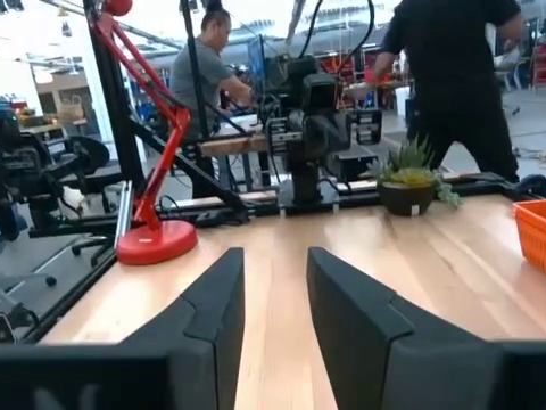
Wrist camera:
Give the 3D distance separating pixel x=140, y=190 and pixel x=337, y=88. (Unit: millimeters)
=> 431
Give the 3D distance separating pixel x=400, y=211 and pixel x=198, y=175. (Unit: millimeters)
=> 404
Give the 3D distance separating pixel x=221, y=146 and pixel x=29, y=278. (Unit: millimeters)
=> 1704
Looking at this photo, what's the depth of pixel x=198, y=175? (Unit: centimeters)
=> 77
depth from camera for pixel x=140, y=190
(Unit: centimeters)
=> 74
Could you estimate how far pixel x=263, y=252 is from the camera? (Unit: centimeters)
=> 60
